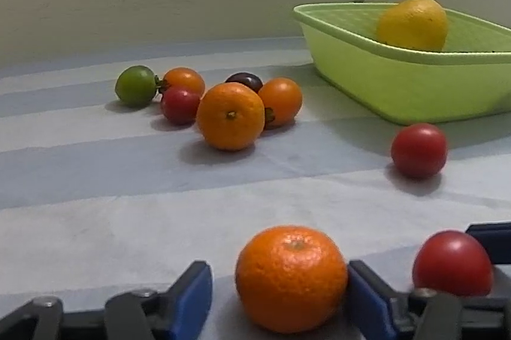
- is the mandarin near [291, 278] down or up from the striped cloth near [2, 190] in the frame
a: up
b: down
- b
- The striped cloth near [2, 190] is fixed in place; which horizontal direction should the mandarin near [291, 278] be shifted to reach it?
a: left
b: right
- a
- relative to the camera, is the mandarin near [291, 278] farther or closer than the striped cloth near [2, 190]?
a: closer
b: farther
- a
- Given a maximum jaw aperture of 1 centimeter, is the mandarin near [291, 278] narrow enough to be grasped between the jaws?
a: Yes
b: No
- b
